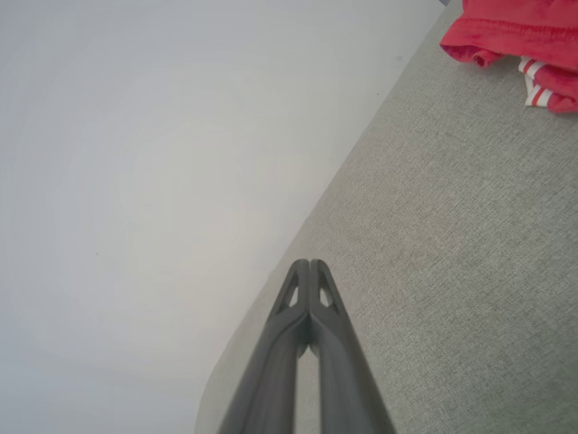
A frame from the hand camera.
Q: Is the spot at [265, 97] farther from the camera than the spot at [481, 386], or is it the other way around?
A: the spot at [265, 97]
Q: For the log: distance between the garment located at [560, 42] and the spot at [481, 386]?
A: approximately 17.7 cm
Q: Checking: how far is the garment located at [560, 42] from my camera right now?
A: approximately 13.6 cm
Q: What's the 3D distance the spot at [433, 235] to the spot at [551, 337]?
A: approximately 8.9 cm
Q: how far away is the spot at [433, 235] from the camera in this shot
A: approximately 19.6 cm
